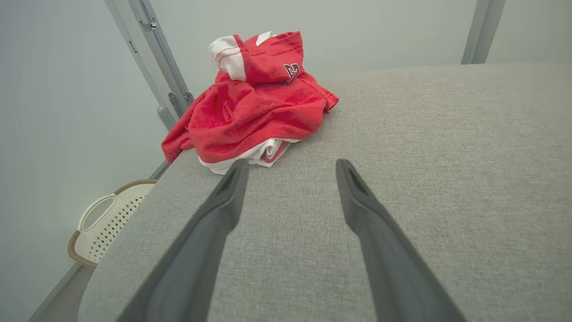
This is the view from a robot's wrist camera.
**Question:** Judging by depth only, is the spot at (315, 175) nearer to the viewer than the spot at (77, 117)? Reply YES or NO.
**Answer:** YES.

**Question:** What's the distance from my viewpoint to the spot at (490, 130) (inches)? No need to be exact. Leave out the unit.
**Answer:** 9

**Question:** Tell me the distance from the viewpoint to the spot at (325, 157). [inches] No need to be exact. Leave out the unit.
**Answer:** 10

**Question:** What's the depth of the spot at (105, 265) in this frame (inches)? No need to be exact. Leave out the unit.
**Answer:** 8

**Question:** How far is the spot at (318, 190) from where the picture was taken (inches)? No need to be exact. Leave out the unit.
**Answer:** 8

**Question:** What's the distance from my viewpoint to the spot at (157, 222) (inches)? No need to be exact. Leave out the unit.
**Answer:** 9

